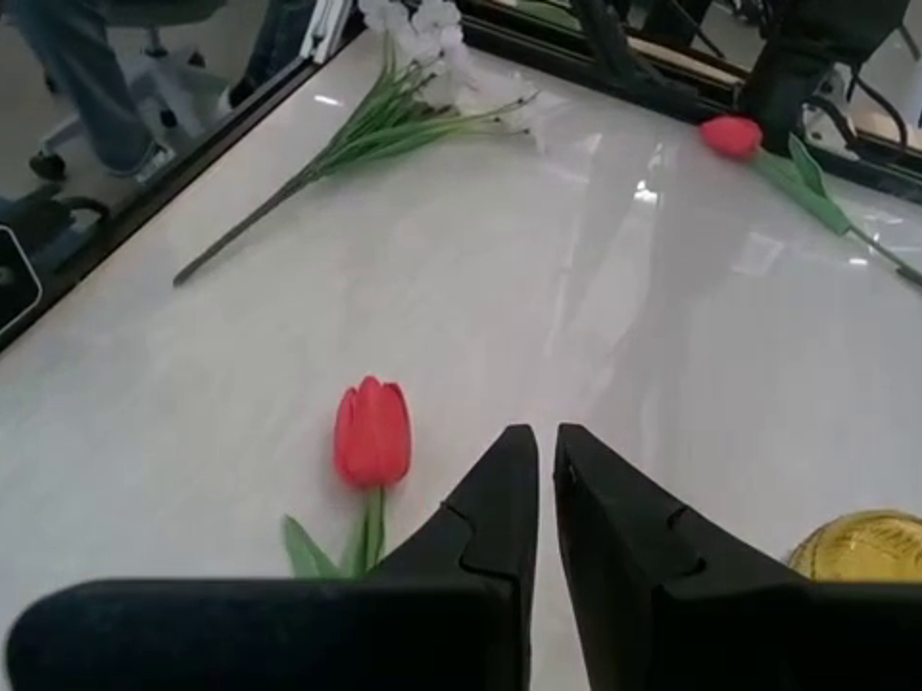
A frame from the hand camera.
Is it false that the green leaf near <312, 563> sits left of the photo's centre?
No.
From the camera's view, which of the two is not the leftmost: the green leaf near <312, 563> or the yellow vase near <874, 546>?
The yellow vase.
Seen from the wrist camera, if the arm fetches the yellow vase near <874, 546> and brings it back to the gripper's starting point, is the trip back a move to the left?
Yes.
